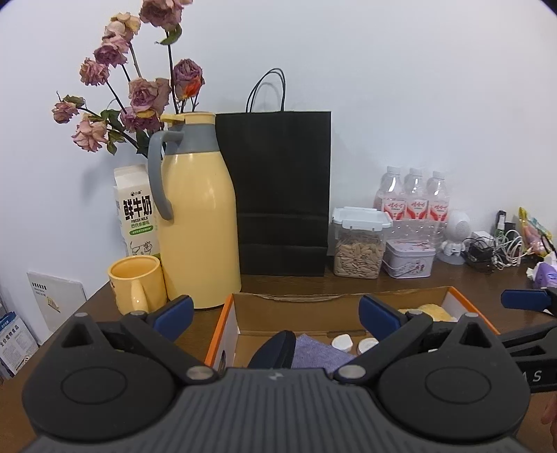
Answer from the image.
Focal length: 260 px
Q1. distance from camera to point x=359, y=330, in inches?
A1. about 13.6 in

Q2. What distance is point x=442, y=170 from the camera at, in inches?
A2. about 21.8 in

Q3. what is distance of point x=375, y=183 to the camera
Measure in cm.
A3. about 58.0 cm

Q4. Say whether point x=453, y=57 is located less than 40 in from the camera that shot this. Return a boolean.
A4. true

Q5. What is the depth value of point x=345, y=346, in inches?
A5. about 12.0 in

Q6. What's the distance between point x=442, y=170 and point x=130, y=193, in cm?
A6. about 71.6 cm

